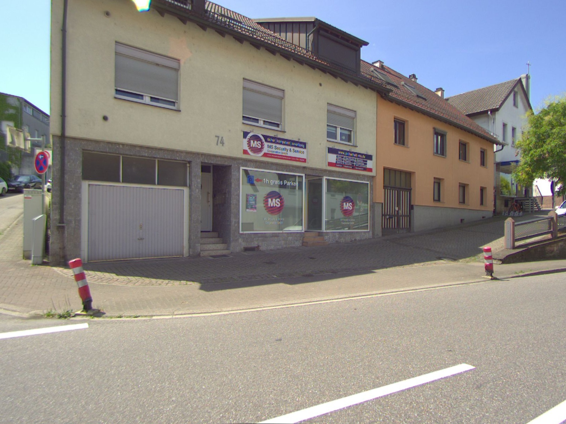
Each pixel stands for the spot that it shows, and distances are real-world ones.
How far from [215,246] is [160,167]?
3.07 metres

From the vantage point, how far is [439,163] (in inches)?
807

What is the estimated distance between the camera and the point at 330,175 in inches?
581

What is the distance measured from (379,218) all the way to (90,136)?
41.8 feet

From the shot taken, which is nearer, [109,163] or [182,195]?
[109,163]

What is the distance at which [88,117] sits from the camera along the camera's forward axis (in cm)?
885

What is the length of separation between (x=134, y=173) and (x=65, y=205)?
2042 mm

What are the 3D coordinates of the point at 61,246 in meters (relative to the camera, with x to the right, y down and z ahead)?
(-5.59, 0.84, 8.53)

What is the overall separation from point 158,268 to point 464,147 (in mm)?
21798

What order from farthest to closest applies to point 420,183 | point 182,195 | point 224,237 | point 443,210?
point 443,210 > point 420,183 > point 224,237 > point 182,195

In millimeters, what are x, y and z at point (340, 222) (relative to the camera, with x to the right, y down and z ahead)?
(2447, 423, 15184)

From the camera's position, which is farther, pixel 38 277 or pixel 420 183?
pixel 420 183

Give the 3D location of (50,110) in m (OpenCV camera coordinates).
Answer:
(-5.72, -2.40, 8.29)

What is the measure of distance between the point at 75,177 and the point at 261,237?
6204 mm

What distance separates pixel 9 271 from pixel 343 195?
11.9 metres

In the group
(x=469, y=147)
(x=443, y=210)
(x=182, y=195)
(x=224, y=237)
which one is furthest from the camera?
(x=469, y=147)

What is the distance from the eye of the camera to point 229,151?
11477 mm

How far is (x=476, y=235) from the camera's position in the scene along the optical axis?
687 inches

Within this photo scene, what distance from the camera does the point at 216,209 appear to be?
1270 centimetres

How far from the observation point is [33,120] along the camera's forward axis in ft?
151

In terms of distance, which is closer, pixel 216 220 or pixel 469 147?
pixel 216 220

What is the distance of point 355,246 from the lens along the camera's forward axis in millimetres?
13602

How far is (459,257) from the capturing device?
1294 centimetres
